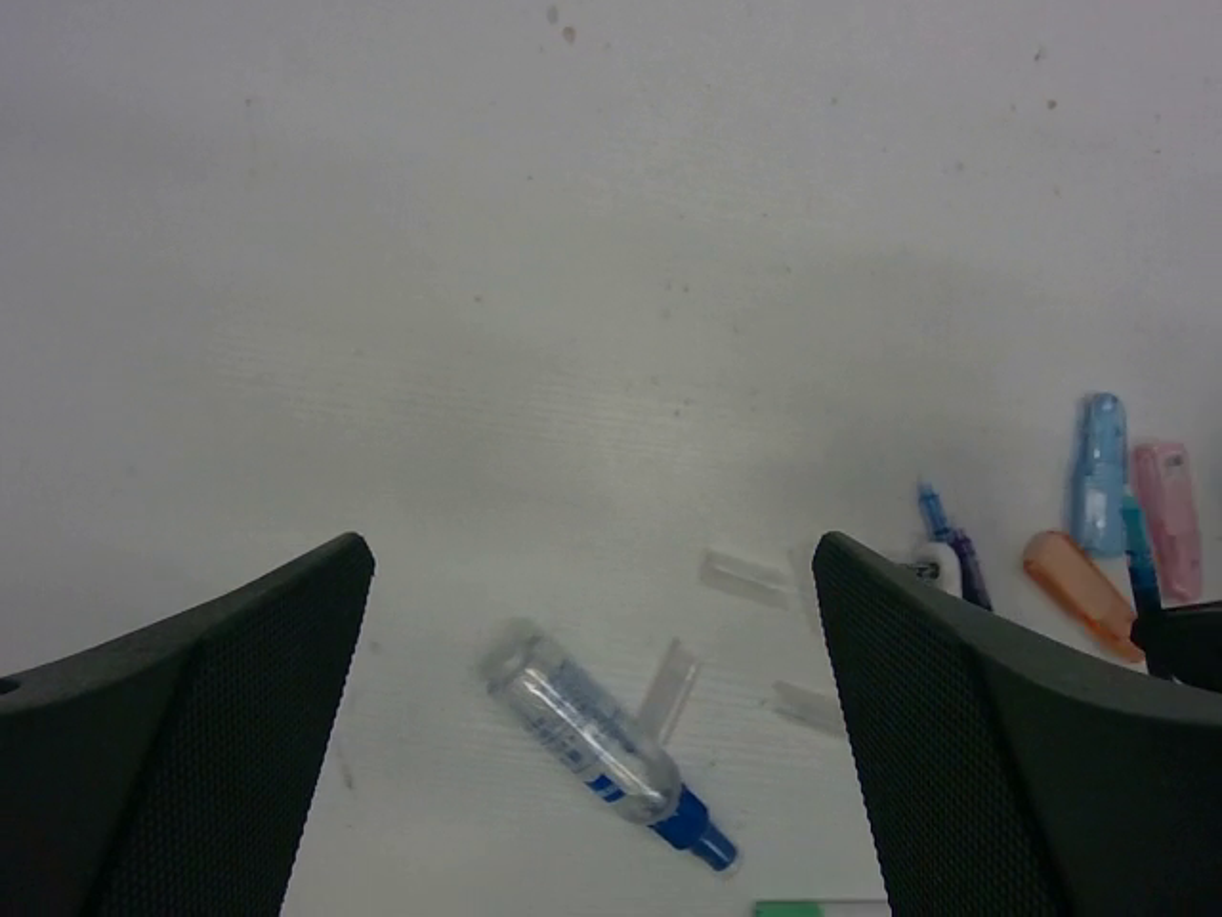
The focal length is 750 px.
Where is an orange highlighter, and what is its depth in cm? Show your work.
Position in the image: (1058, 564)
Endpoints: (1072, 615), (1107, 580)
Apparent span = sqrt((1107 - 1072)^2 + (615 - 580)^2) = 49 px
Real span ≈ 2.5 cm
Distance from the camera = focal length * real span / apparent span = 750 * 2.5 / 49 = 38.3 cm
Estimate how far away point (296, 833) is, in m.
0.113
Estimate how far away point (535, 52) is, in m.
0.336
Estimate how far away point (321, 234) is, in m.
0.312
